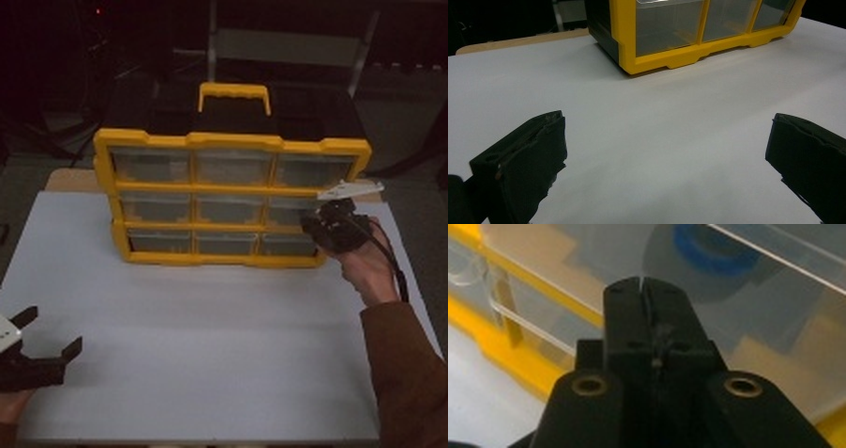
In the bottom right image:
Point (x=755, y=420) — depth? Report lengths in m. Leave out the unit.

0.069

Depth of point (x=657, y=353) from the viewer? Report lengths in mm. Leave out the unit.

85

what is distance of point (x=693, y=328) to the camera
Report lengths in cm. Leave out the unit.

9.0

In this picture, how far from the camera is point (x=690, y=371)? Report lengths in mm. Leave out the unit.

83

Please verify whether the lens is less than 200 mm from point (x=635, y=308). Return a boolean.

True

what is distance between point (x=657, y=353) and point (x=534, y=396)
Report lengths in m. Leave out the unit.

0.172

